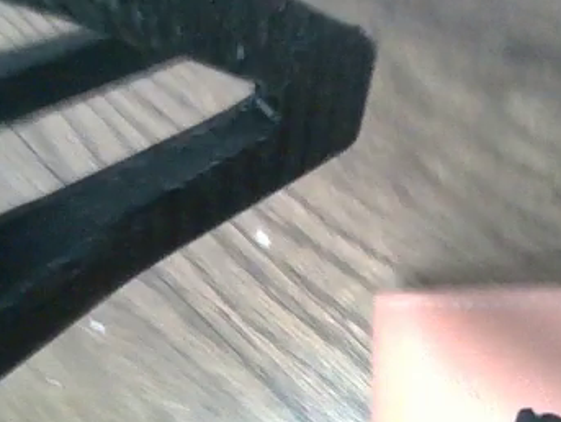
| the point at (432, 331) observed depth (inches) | 6.3 |
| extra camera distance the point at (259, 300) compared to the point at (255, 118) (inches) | 4.7 |
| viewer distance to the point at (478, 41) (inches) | 7.1 |
